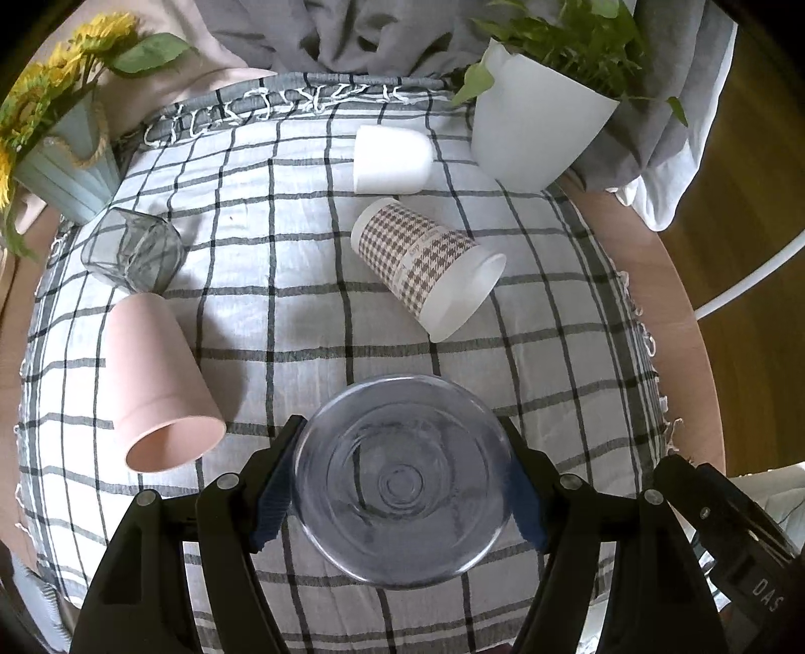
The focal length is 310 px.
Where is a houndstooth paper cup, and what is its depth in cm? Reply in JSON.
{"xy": [428, 262], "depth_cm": 17.7}
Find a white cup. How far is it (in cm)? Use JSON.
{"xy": [393, 159], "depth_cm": 22.3}
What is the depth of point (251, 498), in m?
0.066
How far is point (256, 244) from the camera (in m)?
0.236
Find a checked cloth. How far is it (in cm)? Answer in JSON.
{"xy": [282, 252], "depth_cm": 23.6}
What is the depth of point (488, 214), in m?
0.278
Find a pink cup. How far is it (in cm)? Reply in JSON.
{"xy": [156, 378], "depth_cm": 13.1}
